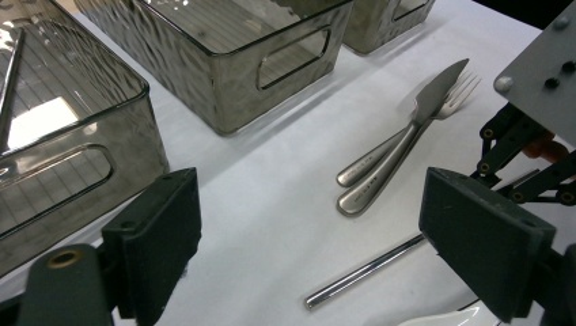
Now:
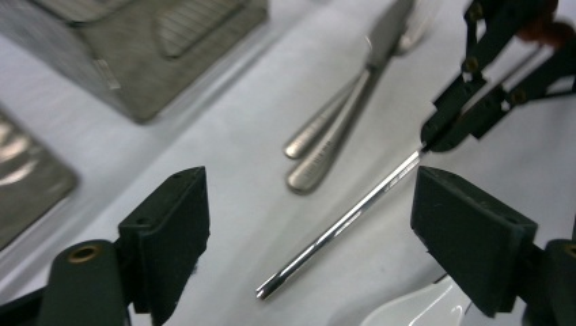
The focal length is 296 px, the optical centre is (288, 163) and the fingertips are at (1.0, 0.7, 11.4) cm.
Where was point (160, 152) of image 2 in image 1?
[235, 161]
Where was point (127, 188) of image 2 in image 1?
[205, 184]
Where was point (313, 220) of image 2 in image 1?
[356, 240]
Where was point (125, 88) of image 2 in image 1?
[221, 106]
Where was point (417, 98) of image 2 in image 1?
[451, 155]
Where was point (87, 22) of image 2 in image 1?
[219, 54]
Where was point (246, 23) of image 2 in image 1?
[316, 72]
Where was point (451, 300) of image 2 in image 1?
out of view
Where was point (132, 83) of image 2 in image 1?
[227, 103]
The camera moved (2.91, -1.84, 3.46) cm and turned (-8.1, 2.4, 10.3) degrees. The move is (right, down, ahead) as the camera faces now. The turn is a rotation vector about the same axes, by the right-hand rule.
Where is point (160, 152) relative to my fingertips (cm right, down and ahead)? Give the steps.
In image 1: (235, 161)
Lens distortion: small
Corrected for the turn = (235, 161) rotated by (8.1, -2.4, -10.3) degrees = (218, 130)
Shift in x = 218 − 160 = 58 px
Pixels from centre = 218 − 288 = -70 px
Depth = (focal length × move right − pixels from centre × move ahead) / shift = (296 × 2.91 − (-70) × 3.46) / 58 = (861.36 − (-242.2)) / 58 = 1103.56 / 58 = 19.0 cm
Right of the camera = (x − centre x) × depth / focal length = (160 − 288) × 19.0 / 296 = -8.2 cm
Down from the camera = (y − centre y) × depth / focal length = (152 − 163) × 19.0 / 296 = -0.7 cm
From the fingertips = (right, down, depth) − fingertips = (-8.2, -0.7, 19.0) − (1.0, 0.7, 11.4) = (-9.2, -1.4, 7.6) cm
Between the fingers? no
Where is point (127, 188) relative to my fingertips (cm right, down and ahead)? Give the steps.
In image 1: (205, 184)
Lens distortion: small
Corrected for the turn = (205, 184) rotated by (8.1, -2.4, -10.3) degrees = (193, 158)
Shift in x = 193 − 127 = 66 px
Pixels from centre = 193 − 288 = -95 px
Depth = (focal length × move right − pixels from centre × move ahead) / shift = (296 × 2.91 − (-95) × 3.46) / 66 = (861.36 − (-328.7)) / 66 = 1190.06 / 66 = 18.0 cm
Right of the camera = (x − centre x) × depth / focal length = (127 − 288) × 18.0 / 296 = -9.8 cm
Down from the camera = (y − centre y) × depth / focal length = (188 − 163) × 18.0 / 296 = 1.5 cm
From the fingertips = (right, down, depth) − fingertips = (-9.8, 1.5, 18.0) − (1.0, 0.7, 11.4) = (-10.8, 0.8, 6.6) cm
Between the fingers? no
